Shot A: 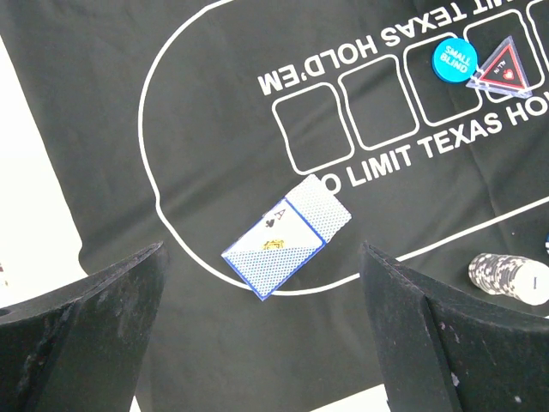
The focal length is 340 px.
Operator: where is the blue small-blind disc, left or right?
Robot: right
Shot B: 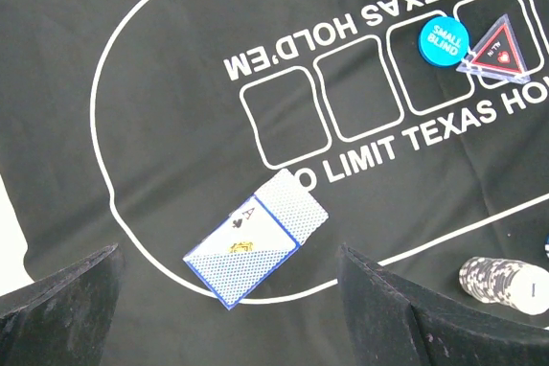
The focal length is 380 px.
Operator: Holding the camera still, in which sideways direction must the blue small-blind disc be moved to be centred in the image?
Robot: left
